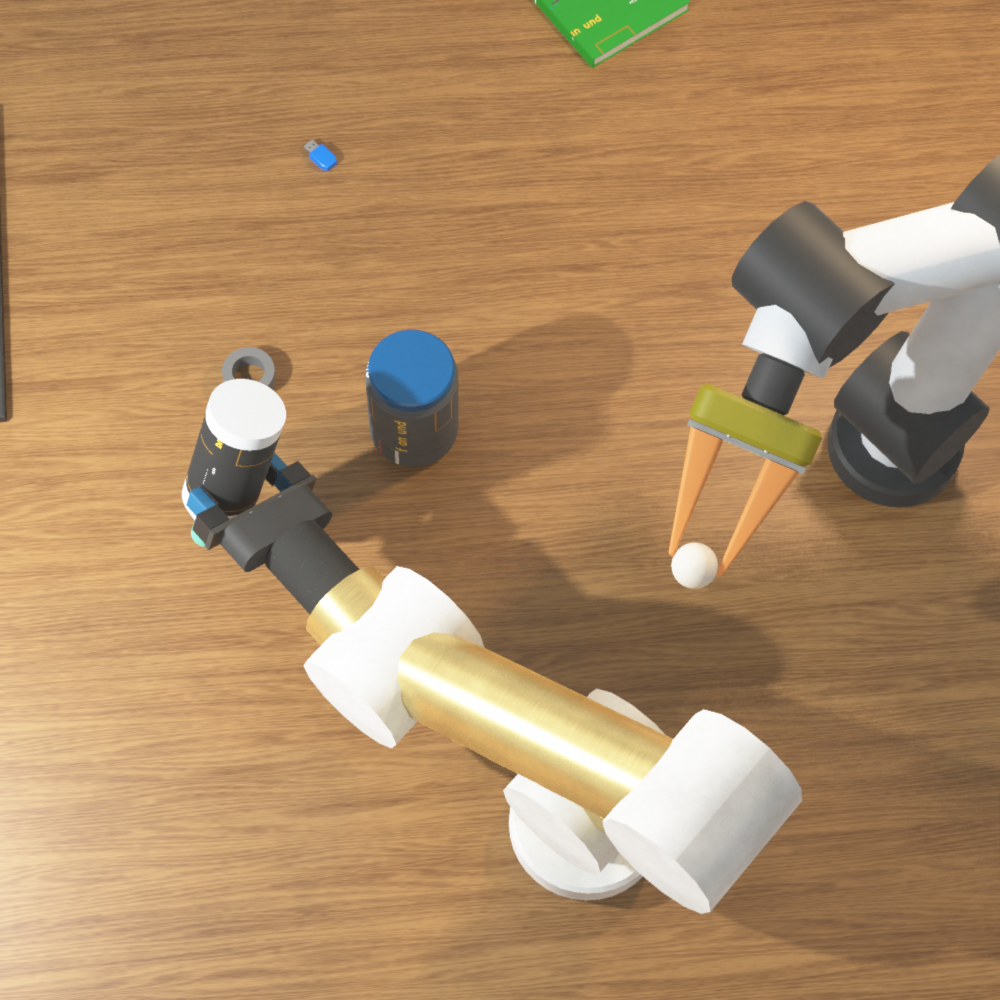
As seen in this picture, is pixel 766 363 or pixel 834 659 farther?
pixel 834 659

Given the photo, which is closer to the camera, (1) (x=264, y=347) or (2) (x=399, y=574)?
(2) (x=399, y=574)

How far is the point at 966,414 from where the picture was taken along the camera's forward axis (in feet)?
6.299

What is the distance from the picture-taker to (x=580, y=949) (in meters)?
1.858

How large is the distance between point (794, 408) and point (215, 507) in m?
0.597

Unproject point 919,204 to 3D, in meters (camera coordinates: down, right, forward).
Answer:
(-0.304, 0.432, 2.171)

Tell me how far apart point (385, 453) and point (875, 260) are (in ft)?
1.731

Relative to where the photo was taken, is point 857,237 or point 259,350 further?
point 259,350

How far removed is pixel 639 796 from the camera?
159.1 cm

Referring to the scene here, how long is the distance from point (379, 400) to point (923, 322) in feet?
1.629

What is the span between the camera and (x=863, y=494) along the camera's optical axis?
79.77 inches

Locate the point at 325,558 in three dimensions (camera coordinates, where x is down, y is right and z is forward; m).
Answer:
(0.050, -0.150, 1.811)

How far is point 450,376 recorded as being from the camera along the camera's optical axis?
1.933 m

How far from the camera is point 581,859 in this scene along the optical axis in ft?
5.749

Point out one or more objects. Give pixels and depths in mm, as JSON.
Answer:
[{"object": "plug", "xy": [321, 155], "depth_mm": 2169}, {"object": "bottle", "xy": [235, 445], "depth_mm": 1792}]

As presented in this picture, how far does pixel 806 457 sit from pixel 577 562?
12.13 inches

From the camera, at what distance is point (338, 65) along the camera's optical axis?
222.5 cm

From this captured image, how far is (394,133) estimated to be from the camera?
7.195 ft
